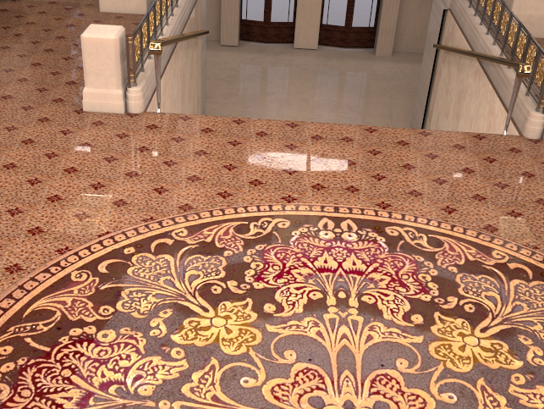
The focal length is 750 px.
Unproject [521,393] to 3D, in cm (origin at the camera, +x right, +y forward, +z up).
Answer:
(155, 460, -117)

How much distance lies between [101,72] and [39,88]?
111 centimetres

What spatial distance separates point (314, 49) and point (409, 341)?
15.8 m

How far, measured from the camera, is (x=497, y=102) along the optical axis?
908cm

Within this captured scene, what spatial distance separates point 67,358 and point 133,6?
7.70 metres

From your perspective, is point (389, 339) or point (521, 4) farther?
point (521, 4)

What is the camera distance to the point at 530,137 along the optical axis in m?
8.04

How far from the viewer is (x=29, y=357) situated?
460 cm

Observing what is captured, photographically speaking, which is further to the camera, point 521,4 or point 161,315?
point 521,4

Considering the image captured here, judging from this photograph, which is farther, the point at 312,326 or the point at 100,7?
the point at 100,7

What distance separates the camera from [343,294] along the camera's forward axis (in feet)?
17.7

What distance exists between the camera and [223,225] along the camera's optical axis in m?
6.16

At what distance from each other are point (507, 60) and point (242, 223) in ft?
12.1

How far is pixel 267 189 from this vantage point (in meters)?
6.74

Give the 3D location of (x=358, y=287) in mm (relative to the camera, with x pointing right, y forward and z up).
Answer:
(636, 5495, -614)

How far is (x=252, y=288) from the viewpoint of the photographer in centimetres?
540

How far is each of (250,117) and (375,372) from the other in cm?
1156

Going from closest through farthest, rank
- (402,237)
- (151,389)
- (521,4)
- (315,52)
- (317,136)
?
(151,389)
(402,237)
(317,136)
(521,4)
(315,52)

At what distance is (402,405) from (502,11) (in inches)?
265

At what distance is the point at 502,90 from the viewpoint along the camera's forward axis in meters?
9.05

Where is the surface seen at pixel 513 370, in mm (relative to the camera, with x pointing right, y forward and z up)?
(1560, 4785, -1070)

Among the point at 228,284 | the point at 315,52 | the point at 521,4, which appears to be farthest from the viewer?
the point at 315,52

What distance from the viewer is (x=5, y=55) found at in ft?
30.9
